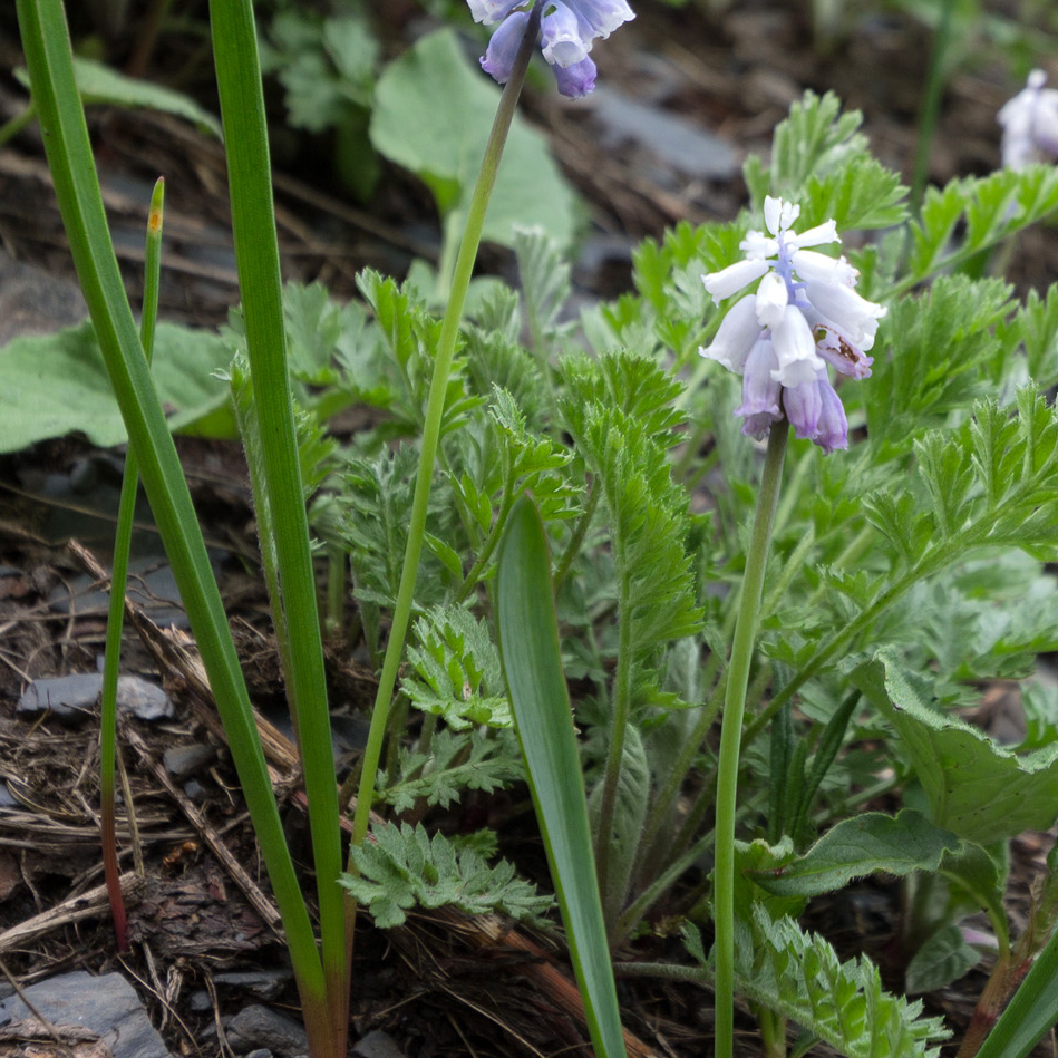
Range to the flat gray stone at (109, 1027), in mm?
=> 275 mm
Work out how far the drooping flower bell at (792, 328) is from the camera's viewpoint. Answer in mm.
=> 241 mm
ok so the long green basal leaf at (147, 411) and the surface at (439, 997), which one is further away from the camera in this shot
=> the surface at (439, 997)
Report the depth value at the slender green stalk at (282, 448). Answer in mm.
=> 253 mm
Does the camera see the surface at (60, 466) at a greater distance than the surface at (60, 100)? (Y/N)
=> Y
How far is the surface at (67, 375) from me, looking through this camera, in mm?
=> 343 mm
Estimate the distance that separates the drooping flower bell at (792, 328) and the slender green stalk at (282, 448). Answer in mm.
=> 69 mm
